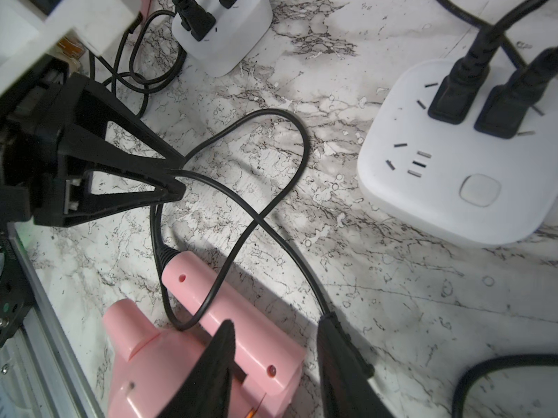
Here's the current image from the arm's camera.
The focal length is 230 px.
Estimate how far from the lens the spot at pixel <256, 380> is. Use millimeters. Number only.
149
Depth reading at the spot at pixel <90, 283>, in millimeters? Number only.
265
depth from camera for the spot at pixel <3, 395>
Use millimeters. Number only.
272
